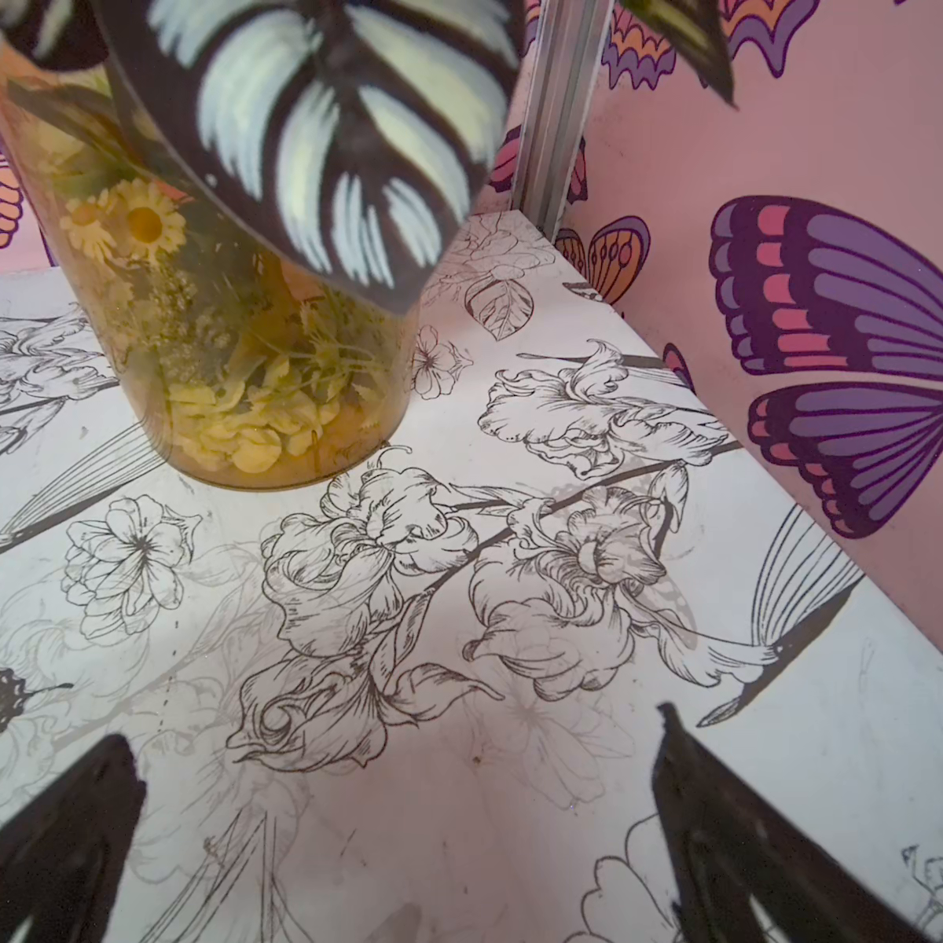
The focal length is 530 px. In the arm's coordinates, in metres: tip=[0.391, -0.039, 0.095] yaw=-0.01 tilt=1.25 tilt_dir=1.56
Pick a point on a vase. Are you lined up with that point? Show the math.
Vase: at (261, 368)
Going straight down, the gripper lands at: (394, 868)
Gap right in the picture ≈ -0.054 m
Gap up in the picture ≈ 0.138 m
Picture right, in the arm's axes = (cos(yaw), sin(yaw)) = (cos(-0.01), sin(-0.01)) = (1.000, -0.010)
Picture up, in the arm's axes = (-sin(yaw), cos(yaw)) = (0.010, 1.000)
Move = gap right * picture right + gap up * picture up = -0.054 * (1.000, -0.010) + 0.138 * (0.010, 1.000) = (-0.053, 0.139) m
Target = tip + move = (0.391, -0.039) + (-0.053, 0.139) = (0.338, 0.100) m
Distance to move = sqrt((-0.053)^2 + 0.139^2) = 0.149 m
Lined up (within 0.02 m)? 0.149 >= 0.02, so no
